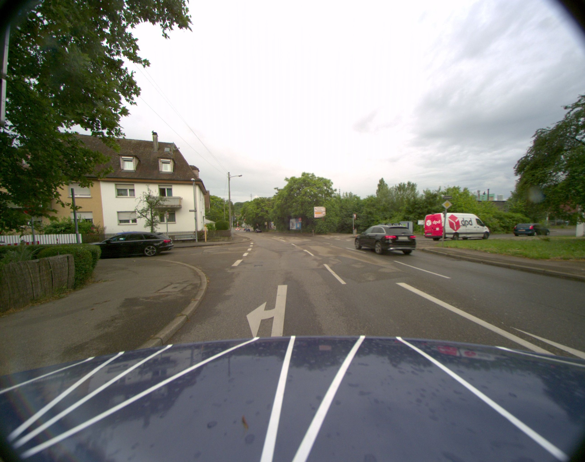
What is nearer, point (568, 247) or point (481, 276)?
point (481, 276)

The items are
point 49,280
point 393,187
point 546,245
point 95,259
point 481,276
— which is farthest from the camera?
point 393,187

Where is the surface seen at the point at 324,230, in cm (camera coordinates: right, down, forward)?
(503, -48, 3362)

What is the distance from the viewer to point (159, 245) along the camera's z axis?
1250 centimetres

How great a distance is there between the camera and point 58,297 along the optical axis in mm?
4547

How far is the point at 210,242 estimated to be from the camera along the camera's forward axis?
20.8m

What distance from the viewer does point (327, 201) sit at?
3588 centimetres

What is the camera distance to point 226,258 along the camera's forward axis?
1153cm

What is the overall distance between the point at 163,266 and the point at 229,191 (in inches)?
937

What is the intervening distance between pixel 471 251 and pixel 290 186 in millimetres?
27297

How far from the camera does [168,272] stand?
7647 millimetres

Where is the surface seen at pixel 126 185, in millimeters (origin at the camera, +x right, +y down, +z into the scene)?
(-17463, -5012, 21505)

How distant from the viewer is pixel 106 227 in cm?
2102

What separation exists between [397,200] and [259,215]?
44233 millimetres

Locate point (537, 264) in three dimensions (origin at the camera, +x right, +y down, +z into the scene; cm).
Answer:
(925, 116, 779)

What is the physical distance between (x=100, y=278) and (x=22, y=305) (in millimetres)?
3296

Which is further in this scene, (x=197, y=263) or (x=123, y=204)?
(x=123, y=204)

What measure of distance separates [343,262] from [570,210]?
11.1 meters

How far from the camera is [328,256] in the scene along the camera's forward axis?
38.5 feet

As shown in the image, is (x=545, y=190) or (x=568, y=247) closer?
(x=568, y=247)

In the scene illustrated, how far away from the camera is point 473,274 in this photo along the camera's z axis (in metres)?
7.17

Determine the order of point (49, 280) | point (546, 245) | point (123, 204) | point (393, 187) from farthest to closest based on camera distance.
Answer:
point (393, 187)
point (123, 204)
point (546, 245)
point (49, 280)

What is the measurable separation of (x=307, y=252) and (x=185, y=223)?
54.4ft
